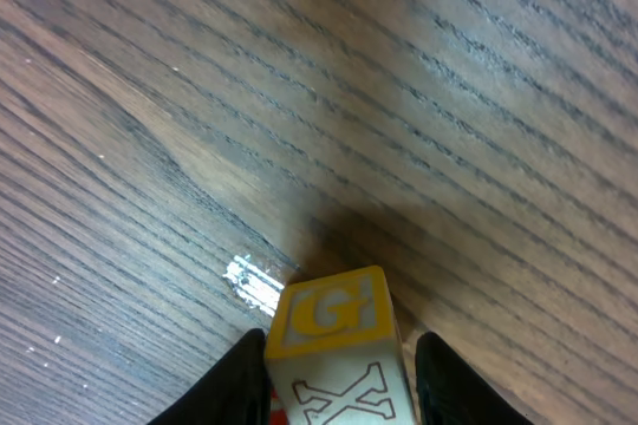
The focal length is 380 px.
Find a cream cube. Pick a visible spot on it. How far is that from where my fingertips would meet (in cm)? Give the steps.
Where the fingertips would meet: at (351, 351), depth ≈ 9.5 cm
Cream cube: at (336, 367), depth ≈ 8.1 cm
Ahead = object depth - fingertip depth = 8.1 - 9.5 = -1.4 cm
Right of the fingertips ≈ -0.3 cm
Down from the fingertips ≈ -0.2 cm
Total distance = √(ahead² + right² + down²) = √((-1.4)² + (-0.3)² + (-0.2)²) = 1.4 cm
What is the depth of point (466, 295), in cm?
11.2
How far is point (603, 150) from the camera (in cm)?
9.6
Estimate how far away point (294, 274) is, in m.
0.110
